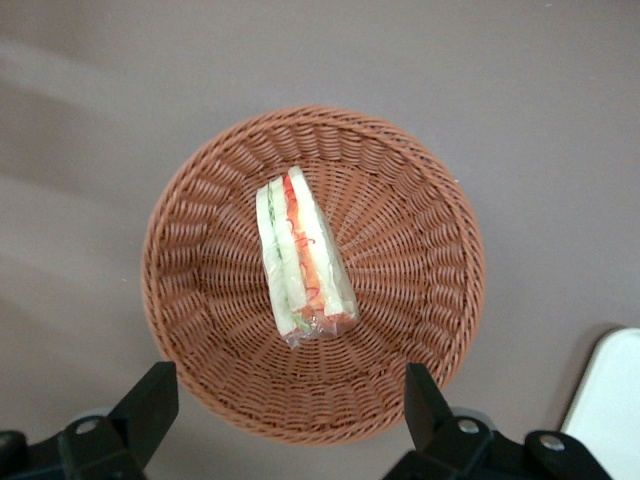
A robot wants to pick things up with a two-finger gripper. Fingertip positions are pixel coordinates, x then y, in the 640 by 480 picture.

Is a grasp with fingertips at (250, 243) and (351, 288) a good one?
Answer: No

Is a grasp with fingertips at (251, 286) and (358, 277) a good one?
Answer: Yes

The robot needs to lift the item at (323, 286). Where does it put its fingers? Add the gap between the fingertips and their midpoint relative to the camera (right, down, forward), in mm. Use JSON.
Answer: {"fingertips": [[251, 287], [351, 244]], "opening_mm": 81, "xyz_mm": [-16, 15, 284]}

